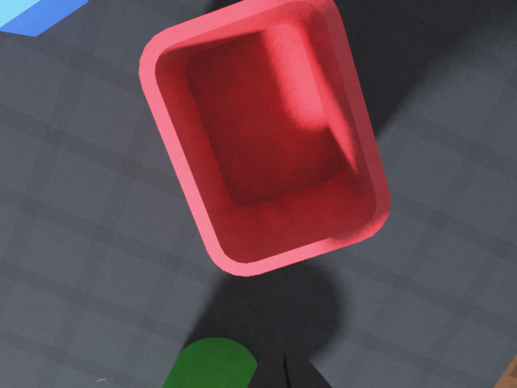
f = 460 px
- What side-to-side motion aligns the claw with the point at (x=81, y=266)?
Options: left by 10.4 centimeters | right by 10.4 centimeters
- left by 10.4 centimeters
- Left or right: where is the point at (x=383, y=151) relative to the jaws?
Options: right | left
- right
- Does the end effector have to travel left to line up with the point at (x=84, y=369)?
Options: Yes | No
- Yes
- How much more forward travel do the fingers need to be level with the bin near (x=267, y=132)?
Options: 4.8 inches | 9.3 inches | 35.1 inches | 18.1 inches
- 4.8 inches
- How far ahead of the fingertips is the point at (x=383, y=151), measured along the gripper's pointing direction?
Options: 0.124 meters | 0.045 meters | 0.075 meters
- 0.124 meters
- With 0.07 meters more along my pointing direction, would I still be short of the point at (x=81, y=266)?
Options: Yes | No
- Yes
